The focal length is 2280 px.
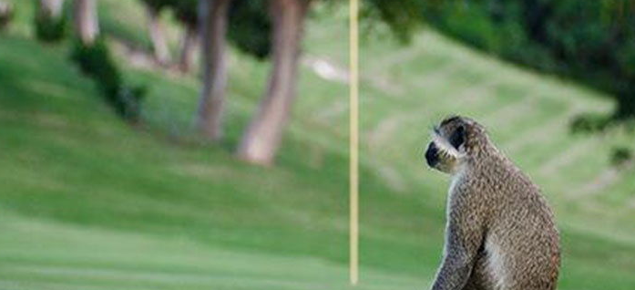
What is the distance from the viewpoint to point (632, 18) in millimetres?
51992

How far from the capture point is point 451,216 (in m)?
12.3

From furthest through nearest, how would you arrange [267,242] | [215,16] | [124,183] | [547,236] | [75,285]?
[215,16] > [124,183] > [267,242] > [75,285] > [547,236]

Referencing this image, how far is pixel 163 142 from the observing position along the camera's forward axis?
60213 millimetres

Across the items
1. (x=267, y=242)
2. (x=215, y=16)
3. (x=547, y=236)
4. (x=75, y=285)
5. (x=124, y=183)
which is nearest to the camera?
(x=547, y=236)

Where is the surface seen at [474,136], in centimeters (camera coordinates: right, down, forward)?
(85, -5, 1245)

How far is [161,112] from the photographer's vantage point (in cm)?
7194

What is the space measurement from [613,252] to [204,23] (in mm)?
14986

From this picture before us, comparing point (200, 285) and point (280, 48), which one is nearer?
point (200, 285)

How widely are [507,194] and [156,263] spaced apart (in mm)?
16527

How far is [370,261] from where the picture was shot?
121ft

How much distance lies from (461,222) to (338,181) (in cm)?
5356

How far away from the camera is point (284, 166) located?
210 feet

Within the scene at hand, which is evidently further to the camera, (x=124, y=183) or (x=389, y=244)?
(x=124, y=183)

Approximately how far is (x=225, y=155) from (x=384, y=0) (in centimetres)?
582

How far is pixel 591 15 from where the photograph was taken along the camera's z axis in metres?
54.2

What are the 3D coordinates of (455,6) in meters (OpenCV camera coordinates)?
(3.85, -3.86, 63.90)

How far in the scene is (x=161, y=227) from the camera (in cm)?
4314

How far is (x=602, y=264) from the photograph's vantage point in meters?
44.5

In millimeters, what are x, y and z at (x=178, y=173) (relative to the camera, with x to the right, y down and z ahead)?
(-3355, 691, 55051)

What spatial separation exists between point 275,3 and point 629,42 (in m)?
11.0

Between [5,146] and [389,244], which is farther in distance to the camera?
[5,146]

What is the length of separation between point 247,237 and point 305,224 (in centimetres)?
830
